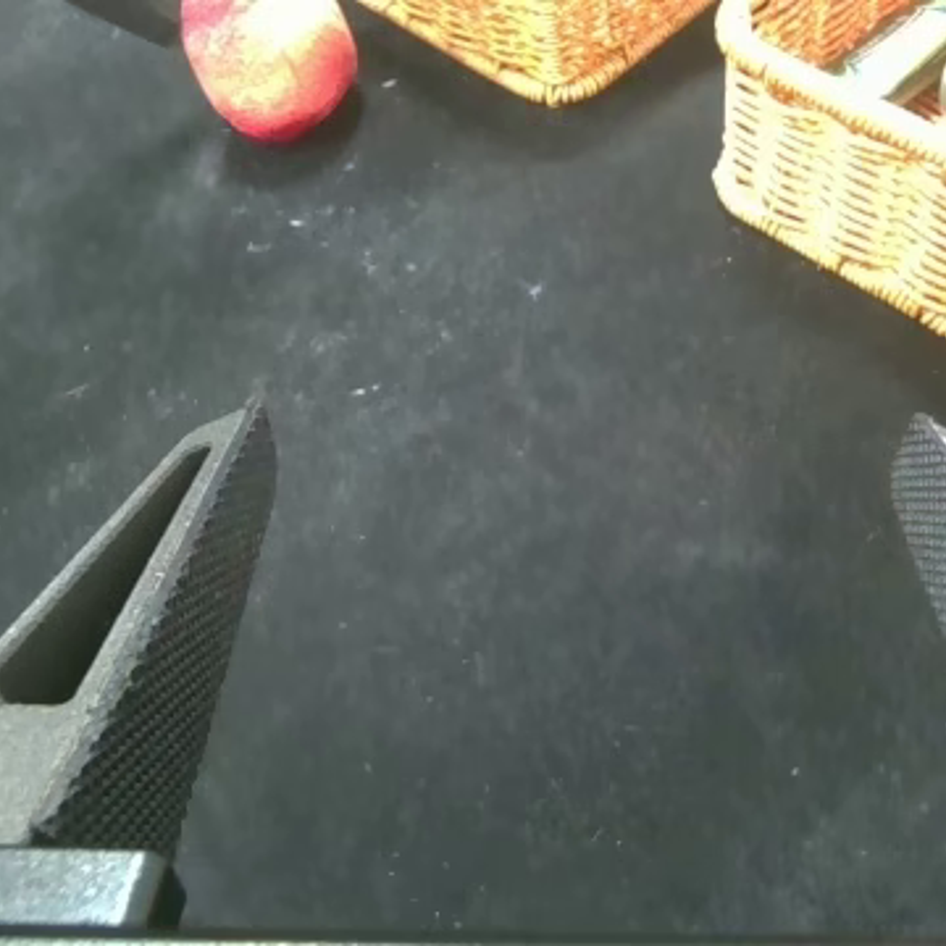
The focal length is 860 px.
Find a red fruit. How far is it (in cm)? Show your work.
Location: (271, 48)
Edges: (195, 70), (356, 70)
Apparent size = 356 - 195 = 161 px
Real size ≈ 6.7 cm
Depth = focal length · real size / apparent size = 860 · 6.7 / 161 = 35.8 cm
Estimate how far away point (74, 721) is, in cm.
7.8
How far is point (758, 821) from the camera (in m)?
0.218
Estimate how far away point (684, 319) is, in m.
0.302
